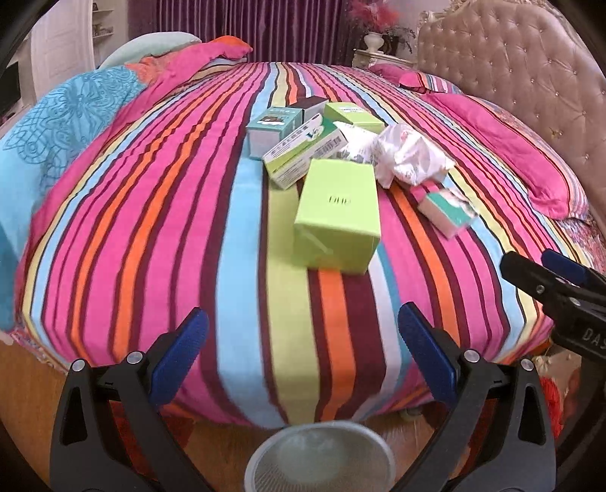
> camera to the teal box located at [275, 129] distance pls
238 millimeters
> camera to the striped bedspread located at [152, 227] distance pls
196 millimeters
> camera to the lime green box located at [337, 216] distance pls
147 millimeters
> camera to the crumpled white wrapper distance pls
188 millimeters
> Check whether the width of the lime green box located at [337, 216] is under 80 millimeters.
yes
